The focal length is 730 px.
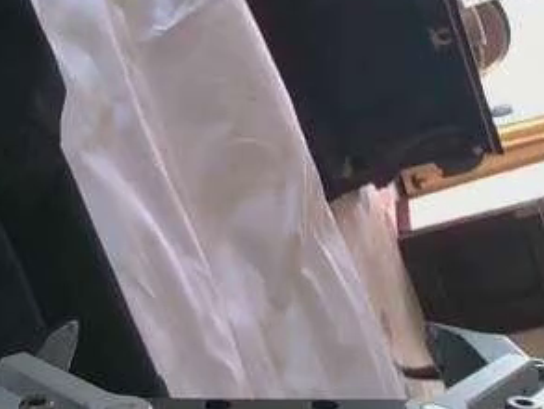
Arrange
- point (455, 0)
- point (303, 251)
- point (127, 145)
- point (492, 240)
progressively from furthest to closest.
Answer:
point (492, 240)
point (455, 0)
point (303, 251)
point (127, 145)

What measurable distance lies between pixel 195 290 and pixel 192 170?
0.301 ft

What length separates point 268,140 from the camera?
0.546 metres

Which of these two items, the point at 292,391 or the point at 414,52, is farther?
the point at 414,52

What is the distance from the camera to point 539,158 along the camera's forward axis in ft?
16.918

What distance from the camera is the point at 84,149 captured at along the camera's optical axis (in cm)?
35.3

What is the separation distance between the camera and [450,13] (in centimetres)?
293.6

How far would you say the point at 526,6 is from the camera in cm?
515.9

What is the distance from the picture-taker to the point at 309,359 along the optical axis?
56.6 centimetres

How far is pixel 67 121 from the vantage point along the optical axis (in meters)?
0.344

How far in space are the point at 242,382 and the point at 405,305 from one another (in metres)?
4.301

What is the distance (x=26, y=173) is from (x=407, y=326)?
14.187 feet

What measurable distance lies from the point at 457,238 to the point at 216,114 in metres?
4.579

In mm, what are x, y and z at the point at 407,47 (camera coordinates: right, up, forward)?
(569, 667, 3097)

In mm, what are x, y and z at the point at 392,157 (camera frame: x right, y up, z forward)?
(570, 230, 3516)

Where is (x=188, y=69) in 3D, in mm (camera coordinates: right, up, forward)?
(-56, 90, 482)

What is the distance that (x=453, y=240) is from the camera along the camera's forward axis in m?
4.905

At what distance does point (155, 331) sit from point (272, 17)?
2.928 m

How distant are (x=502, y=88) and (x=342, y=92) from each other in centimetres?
244.0

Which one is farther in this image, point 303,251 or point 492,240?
point 492,240

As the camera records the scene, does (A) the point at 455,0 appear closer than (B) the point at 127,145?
No

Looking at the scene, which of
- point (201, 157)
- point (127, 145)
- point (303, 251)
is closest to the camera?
point (127, 145)

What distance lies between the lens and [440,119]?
10.665ft
